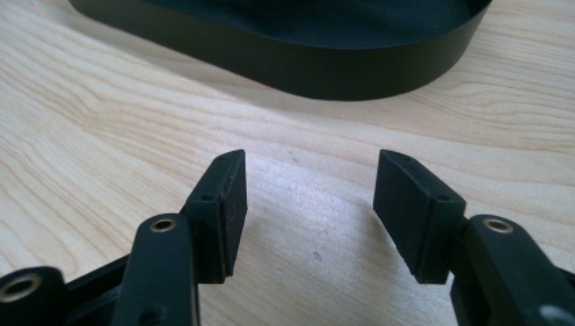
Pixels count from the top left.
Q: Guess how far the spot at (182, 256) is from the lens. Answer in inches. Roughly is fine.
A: 2 in.
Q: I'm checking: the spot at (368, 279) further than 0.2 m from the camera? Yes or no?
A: no
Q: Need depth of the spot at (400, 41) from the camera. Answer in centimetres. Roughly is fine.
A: The depth is 16 cm.
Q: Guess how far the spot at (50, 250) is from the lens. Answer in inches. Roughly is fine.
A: About 4 in.
